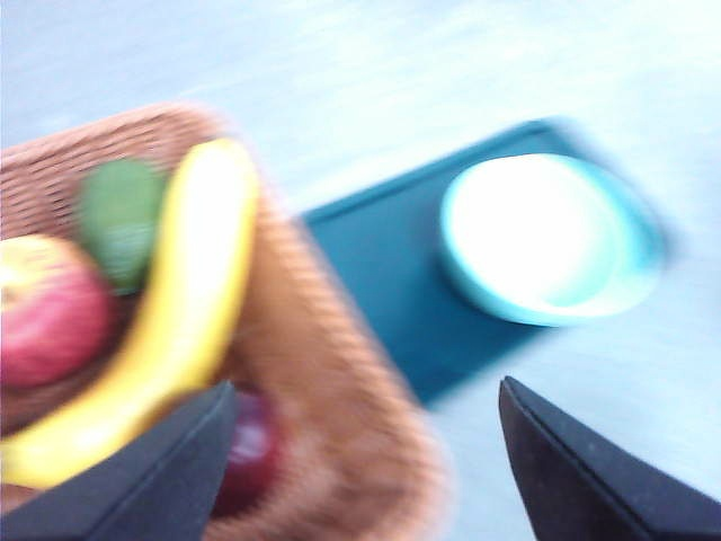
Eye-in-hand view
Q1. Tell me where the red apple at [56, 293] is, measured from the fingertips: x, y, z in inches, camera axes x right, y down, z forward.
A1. (-5.7, -0.8, 4.5)

